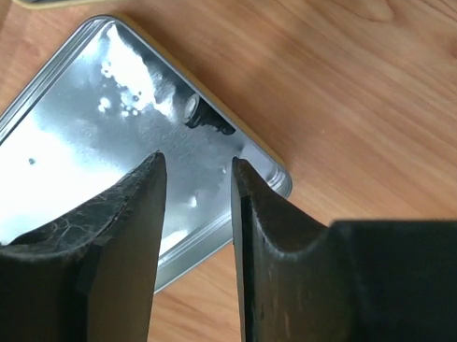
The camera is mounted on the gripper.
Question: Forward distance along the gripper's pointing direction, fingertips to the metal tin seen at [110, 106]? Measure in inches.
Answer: 1.6 inches

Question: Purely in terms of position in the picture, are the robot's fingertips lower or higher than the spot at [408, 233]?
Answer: higher

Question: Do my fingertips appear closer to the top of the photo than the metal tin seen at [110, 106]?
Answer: no

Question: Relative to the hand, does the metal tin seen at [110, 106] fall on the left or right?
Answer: left

